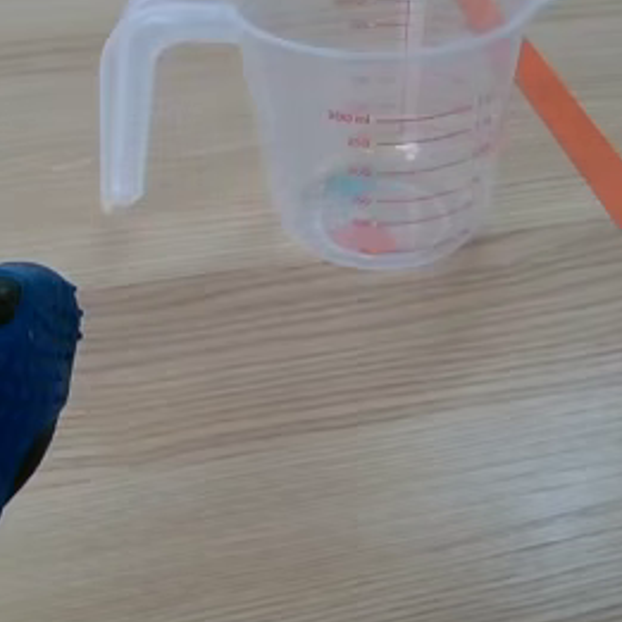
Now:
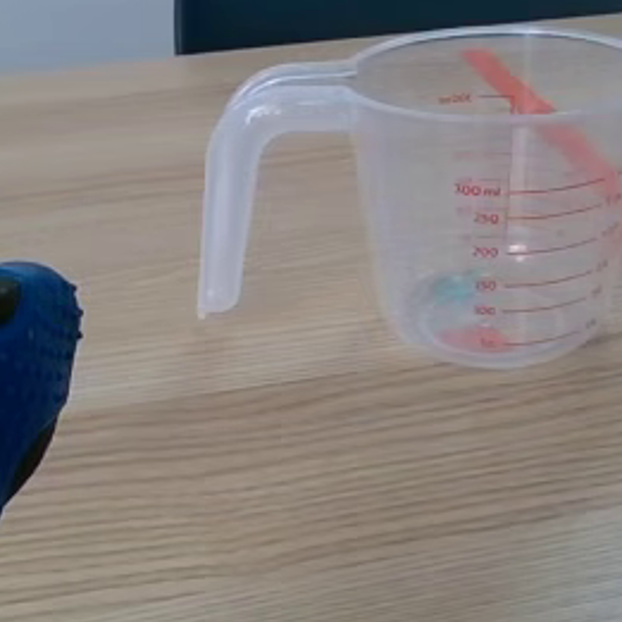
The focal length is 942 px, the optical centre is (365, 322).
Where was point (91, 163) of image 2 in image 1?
[10, 27]
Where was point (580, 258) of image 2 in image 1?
[450, 176]
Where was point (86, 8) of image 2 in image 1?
out of view
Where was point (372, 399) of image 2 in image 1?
[260, 296]
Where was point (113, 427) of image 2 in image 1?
hidden
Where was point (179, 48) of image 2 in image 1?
out of view
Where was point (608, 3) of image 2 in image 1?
out of view
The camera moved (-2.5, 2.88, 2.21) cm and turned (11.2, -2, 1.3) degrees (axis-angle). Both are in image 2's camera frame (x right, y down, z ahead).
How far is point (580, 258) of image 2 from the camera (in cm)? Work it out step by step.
In image 1: (450, 176)
Lens distortion: small
With the camera's turn undone = (450, 176) rotated by (-11.2, 2, -1.3) degrees = (481, 359)
Shift in y = 359 − 258 = 101 px
Pixels from centre = 359 − 322 = 37 px
Depth = (focal length × move down − pixels from centre × move ahead) / shift = (942 × 2.88 − 37 × 2.21) / 101 = (2712.96 − 81.77) / 101 = 2631.19 / 101 = 26.1 cm
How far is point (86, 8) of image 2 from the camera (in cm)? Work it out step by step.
In image 1: out of view, so can't triangulate
Depth by eye ≈ 102.3 cm
